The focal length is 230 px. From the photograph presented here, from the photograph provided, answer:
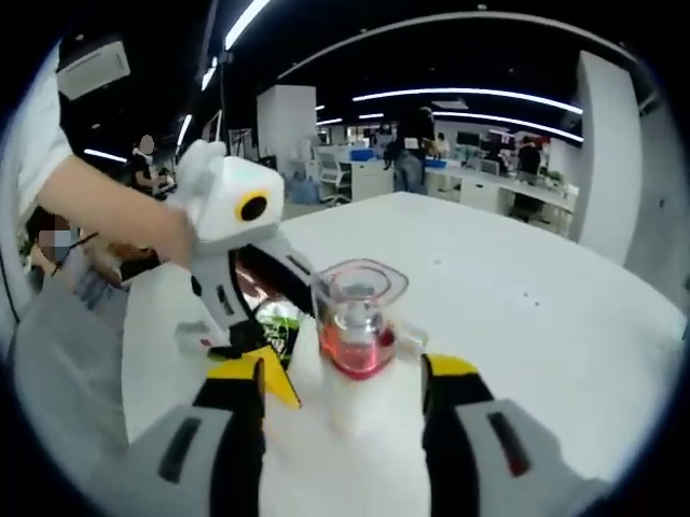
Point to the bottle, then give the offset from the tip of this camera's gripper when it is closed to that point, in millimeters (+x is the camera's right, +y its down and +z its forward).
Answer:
(356, 345), offset (-5, -12, -22)

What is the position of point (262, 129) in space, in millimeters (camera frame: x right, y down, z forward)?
(-1697, -2688, 4008)

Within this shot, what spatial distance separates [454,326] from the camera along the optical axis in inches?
10.96

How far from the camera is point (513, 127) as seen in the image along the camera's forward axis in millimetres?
3680

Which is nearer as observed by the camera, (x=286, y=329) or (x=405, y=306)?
(x=286, y=329)

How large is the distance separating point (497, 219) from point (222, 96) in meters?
1.109

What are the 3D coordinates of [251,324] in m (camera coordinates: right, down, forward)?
(-0.063, 0.046, 0.142)

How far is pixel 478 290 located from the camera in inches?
13.68

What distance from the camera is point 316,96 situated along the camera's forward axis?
418.0 cm

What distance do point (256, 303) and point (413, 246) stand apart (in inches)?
14.42

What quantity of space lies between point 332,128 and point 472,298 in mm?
5650

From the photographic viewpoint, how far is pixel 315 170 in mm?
3503

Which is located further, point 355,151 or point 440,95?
point 440,95

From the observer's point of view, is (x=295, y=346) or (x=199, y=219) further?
(x=295, y=346)

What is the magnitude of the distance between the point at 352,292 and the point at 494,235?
0.657 metres

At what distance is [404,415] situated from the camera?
17.6cm

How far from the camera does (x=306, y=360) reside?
0.808 feet

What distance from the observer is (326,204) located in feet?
11.576
